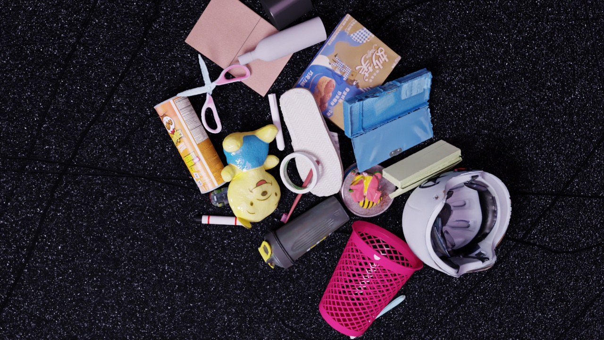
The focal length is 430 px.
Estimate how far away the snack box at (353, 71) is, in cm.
97.2
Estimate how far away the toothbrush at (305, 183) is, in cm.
101.2
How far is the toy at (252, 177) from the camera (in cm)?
97.8
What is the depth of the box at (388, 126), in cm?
98.4
